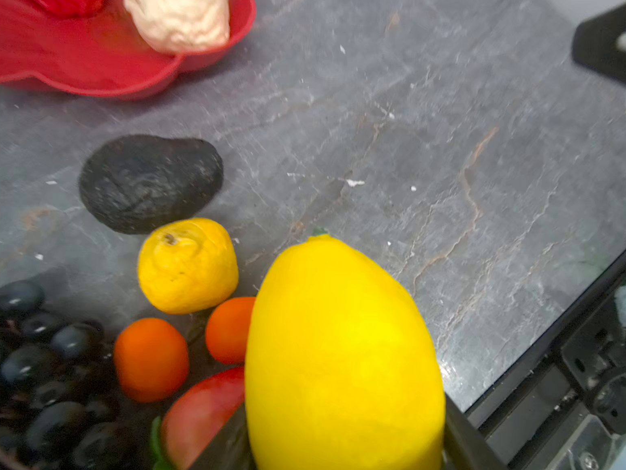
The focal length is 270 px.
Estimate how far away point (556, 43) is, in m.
0.359
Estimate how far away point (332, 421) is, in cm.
6.1
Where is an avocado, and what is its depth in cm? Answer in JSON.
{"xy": [149, 179], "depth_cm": 15.9}
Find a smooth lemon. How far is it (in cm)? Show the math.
Position in the image: (187, 262)
Edge pixels: (175, 222), (197, 310)
Span in the image = √((197 − 175)² + (310 − 222)²) = 91 px
Actual span ≈ 5.1 cm
Distance = focal length × actual span ÷ span in the image = 270 × 5.1 ÷ 91 = 15.1 cm
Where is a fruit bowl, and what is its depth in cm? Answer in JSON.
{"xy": [25, 50], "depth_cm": 21.6}
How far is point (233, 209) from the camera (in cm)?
21.5
